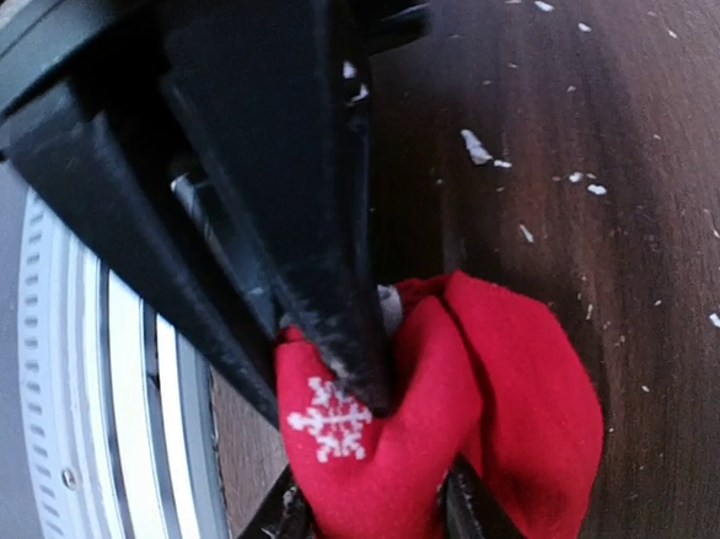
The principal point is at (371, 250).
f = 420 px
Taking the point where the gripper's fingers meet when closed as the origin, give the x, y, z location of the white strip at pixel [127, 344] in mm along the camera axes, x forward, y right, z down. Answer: (50, -98, -18)
